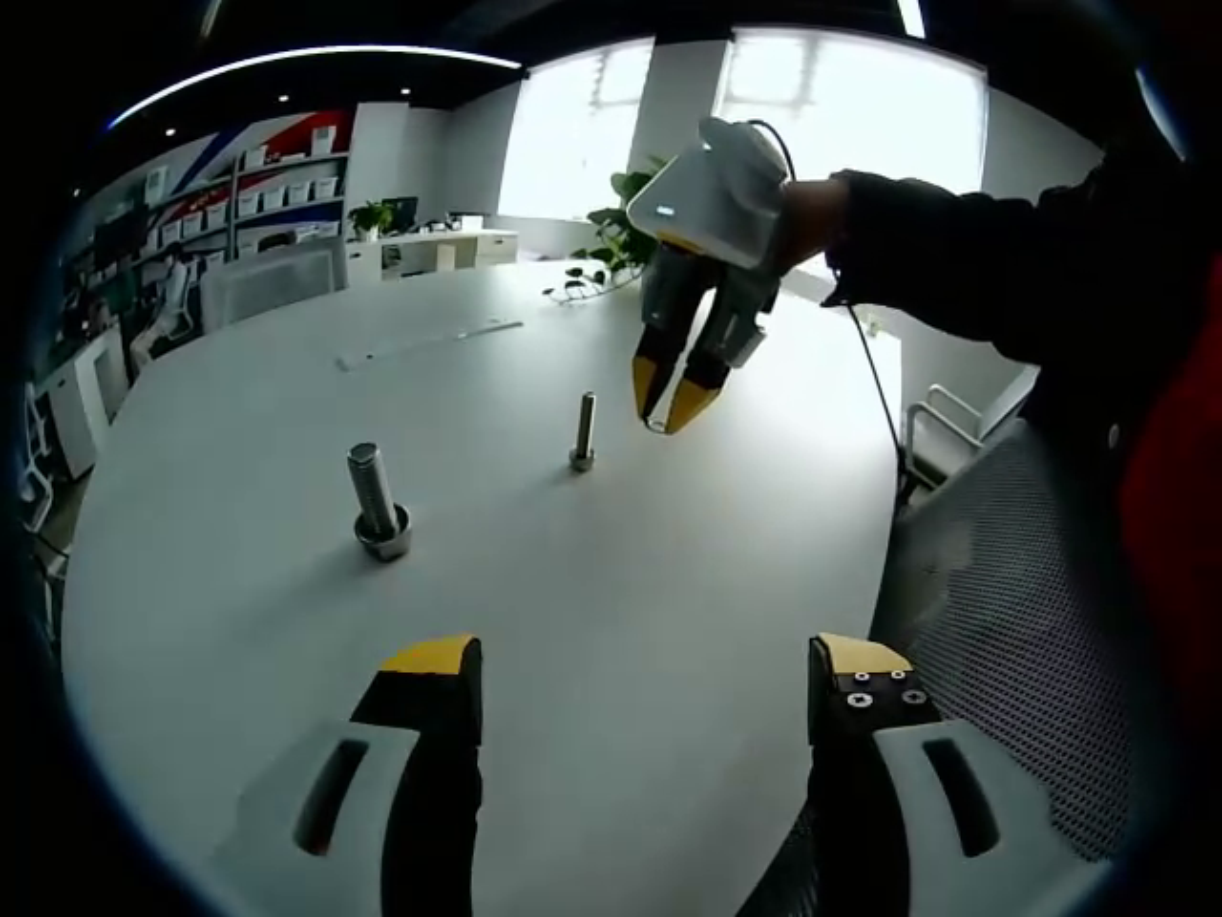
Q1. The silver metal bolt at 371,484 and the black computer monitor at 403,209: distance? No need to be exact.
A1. Approx. 173 in

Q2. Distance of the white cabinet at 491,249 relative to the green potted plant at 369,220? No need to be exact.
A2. Approx. 53 in

